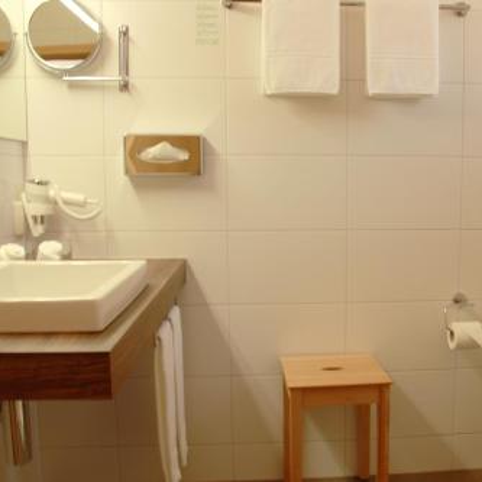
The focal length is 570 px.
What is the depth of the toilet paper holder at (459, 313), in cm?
215.8
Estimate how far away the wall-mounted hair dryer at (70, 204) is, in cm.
191.3
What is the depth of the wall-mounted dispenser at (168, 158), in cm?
194.1
